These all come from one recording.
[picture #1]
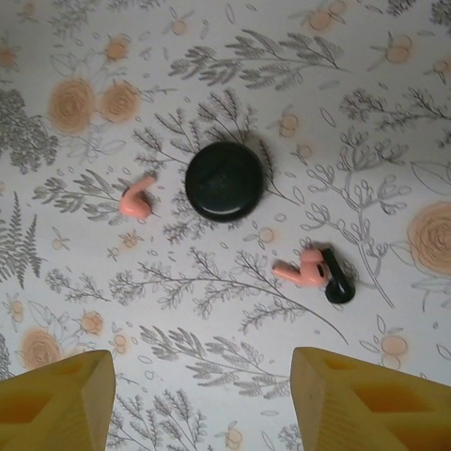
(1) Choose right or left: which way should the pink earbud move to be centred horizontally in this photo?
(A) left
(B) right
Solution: (B) right
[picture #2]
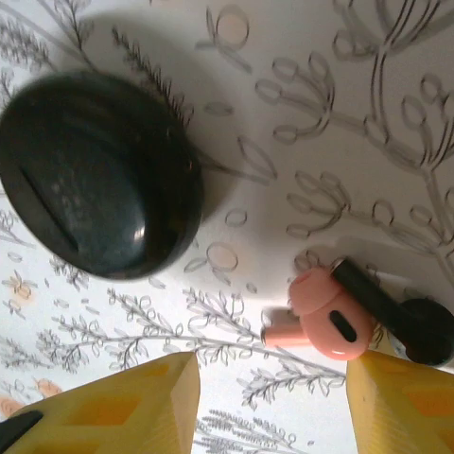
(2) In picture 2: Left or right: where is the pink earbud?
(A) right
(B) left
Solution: (A) right
